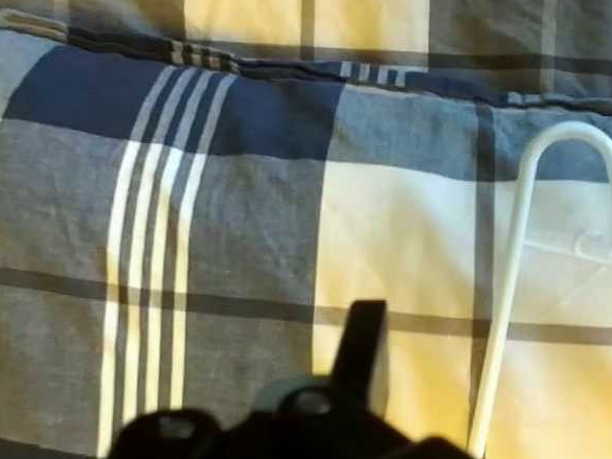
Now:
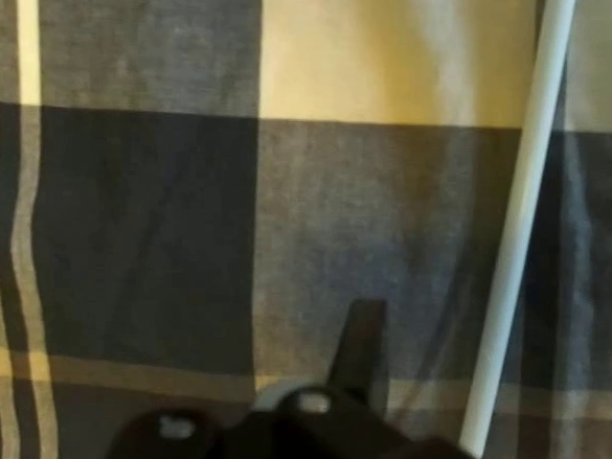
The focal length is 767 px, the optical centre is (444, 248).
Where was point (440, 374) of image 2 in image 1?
out of view
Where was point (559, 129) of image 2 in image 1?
out of view
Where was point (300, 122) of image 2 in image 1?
out of view
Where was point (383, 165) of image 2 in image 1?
out of view
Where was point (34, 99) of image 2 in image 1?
out of view
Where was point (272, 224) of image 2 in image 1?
out of view
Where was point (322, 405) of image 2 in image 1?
on the gripper
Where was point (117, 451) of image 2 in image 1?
on the gripper
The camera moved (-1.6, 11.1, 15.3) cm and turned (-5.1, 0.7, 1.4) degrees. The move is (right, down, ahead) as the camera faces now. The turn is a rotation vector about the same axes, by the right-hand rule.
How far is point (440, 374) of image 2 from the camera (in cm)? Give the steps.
In image 1: out of view, so can't triangulate
Depth by eye ~ 21.4 cm
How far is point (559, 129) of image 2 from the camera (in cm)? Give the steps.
In image 1: out of view, so can't triangulate
Depth by eye ~ 20.2 cm
